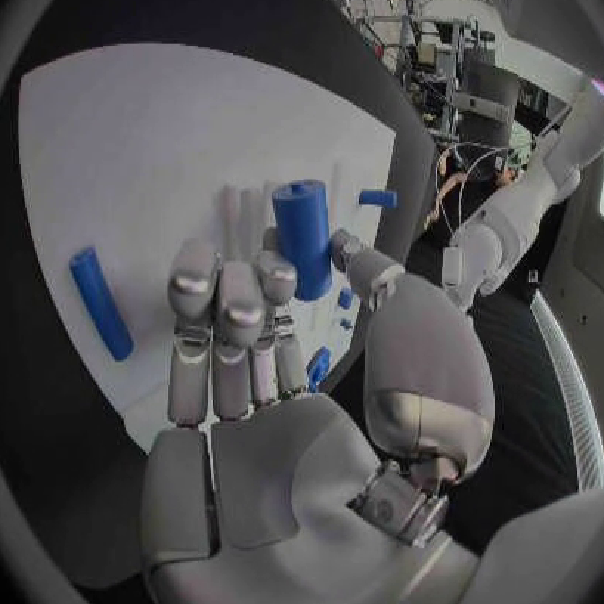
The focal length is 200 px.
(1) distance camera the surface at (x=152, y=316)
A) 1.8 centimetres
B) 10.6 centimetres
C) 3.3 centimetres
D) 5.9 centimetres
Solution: B) 10.6 centimetres
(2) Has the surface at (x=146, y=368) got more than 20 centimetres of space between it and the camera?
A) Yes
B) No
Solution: B) No
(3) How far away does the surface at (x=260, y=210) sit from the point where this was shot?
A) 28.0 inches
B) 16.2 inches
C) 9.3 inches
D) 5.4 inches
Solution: D) 5.4 inches
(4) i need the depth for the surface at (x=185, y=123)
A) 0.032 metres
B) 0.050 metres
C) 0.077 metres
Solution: C) 0.077 metres
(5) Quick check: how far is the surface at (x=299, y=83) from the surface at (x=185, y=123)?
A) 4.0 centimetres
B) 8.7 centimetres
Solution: B) 8.7 centimetres
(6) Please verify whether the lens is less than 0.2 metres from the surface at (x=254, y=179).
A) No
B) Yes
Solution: B) Yes
